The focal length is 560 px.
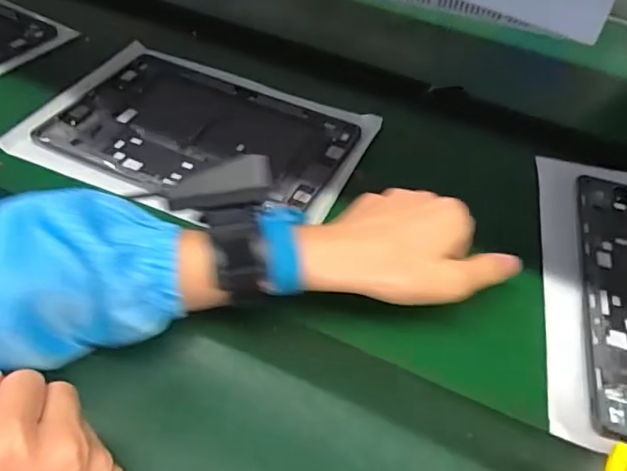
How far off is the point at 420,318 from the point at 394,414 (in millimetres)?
83

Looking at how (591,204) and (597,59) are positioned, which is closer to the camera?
(591,204)

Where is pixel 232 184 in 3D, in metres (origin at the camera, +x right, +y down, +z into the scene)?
(-0.052, -0.033, 0.356)

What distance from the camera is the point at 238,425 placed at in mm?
327

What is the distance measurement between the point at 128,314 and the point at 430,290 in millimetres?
187

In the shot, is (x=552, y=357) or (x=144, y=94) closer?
(x=552, y=357)

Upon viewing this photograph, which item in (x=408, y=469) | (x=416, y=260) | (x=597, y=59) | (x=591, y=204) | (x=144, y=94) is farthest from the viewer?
(x=597, y=59)

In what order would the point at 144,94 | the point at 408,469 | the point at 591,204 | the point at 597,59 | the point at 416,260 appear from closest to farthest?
the point at 408,469
the point at 416,260
the point at 591,204
the point at 144,94
the point at 597,59

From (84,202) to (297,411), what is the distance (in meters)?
0.176

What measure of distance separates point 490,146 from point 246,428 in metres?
0.389

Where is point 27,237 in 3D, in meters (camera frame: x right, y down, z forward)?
(-0.155, 0.001, 0.301)

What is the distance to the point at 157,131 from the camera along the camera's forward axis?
512 mm

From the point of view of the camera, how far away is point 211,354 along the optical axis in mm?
348

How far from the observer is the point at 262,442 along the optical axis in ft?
1.062

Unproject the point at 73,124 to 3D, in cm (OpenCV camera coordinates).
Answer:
(-21.8, -10.1, 50.7)

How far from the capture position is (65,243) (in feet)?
1.001

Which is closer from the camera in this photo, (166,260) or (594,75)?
(166,260)

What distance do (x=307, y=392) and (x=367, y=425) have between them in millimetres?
41

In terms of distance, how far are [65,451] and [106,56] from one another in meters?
0.470

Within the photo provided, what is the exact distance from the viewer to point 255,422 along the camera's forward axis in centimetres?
32.9

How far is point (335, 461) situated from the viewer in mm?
321

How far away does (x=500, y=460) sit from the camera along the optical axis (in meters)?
0.325

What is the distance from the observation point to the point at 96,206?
325 millimetres
